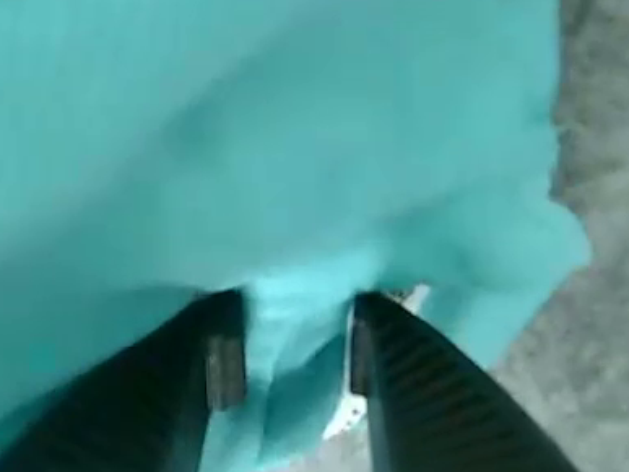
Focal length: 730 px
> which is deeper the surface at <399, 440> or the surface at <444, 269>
The surface at <444, 269>.
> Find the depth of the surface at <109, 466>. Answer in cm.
9.1 cm.
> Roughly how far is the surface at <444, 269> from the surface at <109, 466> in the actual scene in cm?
5.7 cm.
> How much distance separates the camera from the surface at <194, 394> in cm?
11.0 cm.
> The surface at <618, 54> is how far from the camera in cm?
10.4 cm.
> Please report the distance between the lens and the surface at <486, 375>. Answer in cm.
10.8 cm.
